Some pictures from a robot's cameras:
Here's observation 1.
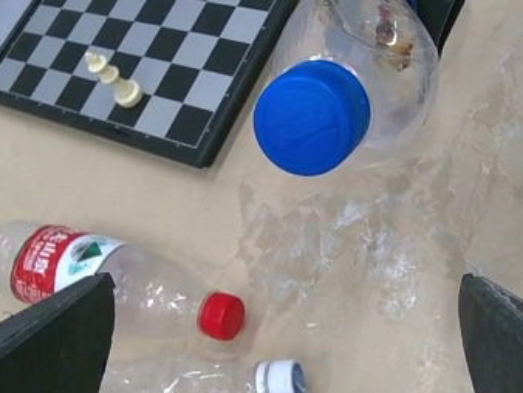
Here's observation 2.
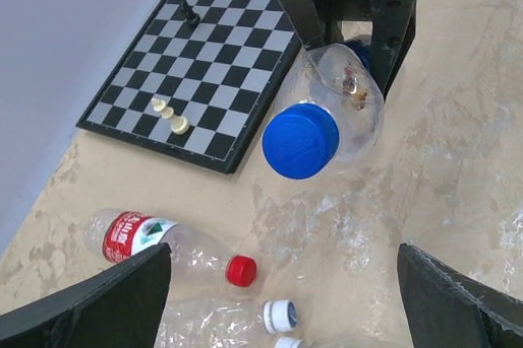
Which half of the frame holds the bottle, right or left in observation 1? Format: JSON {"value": "left"}
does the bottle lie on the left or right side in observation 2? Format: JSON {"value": "left"}
